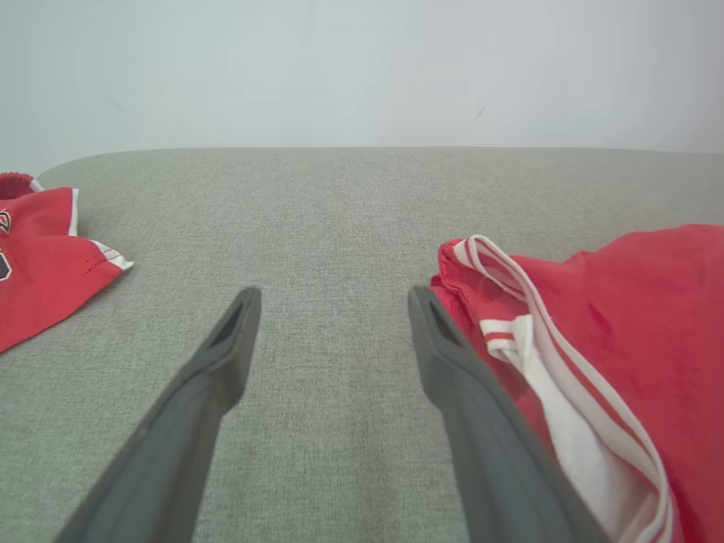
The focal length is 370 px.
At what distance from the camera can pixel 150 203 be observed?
0.291 metres

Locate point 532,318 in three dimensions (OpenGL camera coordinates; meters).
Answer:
(0.073, -0.020, -0.162)

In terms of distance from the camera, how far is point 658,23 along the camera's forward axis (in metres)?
0.558

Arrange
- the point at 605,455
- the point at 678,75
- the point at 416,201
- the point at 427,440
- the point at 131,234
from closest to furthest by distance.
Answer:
the point at 605,455, the point at 427,440, the point at 131,234, the point at 416,201, the point at 678,75

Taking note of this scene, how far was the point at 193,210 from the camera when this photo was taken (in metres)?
0.281

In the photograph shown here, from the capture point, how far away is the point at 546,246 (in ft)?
0.860

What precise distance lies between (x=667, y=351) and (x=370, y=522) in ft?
0.485

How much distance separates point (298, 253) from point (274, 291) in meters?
0.037

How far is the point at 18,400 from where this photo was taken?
0.156 meters

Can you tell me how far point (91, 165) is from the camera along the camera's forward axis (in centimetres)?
37.3

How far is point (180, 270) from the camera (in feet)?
0.735

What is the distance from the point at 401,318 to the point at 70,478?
173mm

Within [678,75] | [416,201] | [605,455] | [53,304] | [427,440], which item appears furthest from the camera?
[678,75]

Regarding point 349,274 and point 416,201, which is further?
point 416,201

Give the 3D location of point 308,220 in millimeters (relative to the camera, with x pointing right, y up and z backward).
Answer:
(-41, 38, -272)

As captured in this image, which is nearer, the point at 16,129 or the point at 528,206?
the point at 528,206

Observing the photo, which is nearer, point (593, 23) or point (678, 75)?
point (593, 23)

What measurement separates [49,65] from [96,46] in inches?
3.25

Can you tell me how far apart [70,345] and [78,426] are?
5.0 centimetres

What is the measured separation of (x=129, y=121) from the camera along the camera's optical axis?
21.49 inches

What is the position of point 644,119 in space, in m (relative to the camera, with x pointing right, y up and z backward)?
(0.469, 0.253, -0.636)

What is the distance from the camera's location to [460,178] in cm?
34.4

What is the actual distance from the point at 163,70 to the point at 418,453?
24.08 inches
